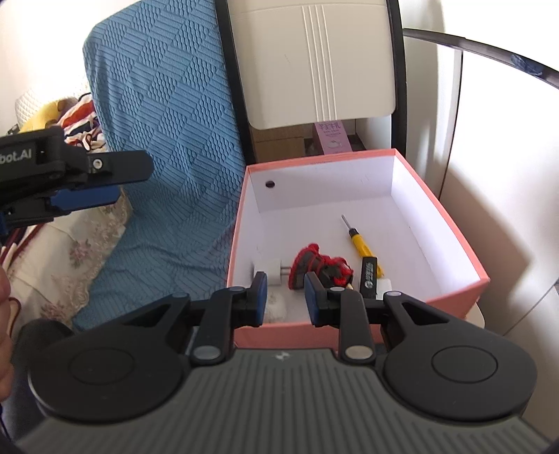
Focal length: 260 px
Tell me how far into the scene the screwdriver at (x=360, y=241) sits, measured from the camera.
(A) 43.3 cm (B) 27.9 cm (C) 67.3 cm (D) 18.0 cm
A
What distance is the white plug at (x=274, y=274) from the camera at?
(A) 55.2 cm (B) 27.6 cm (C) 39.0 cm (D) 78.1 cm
C
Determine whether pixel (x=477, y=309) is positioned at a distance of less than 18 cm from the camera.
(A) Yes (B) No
B
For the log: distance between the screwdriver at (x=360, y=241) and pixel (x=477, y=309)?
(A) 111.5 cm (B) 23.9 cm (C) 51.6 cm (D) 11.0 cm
B
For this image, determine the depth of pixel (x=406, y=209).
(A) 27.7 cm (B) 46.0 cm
B
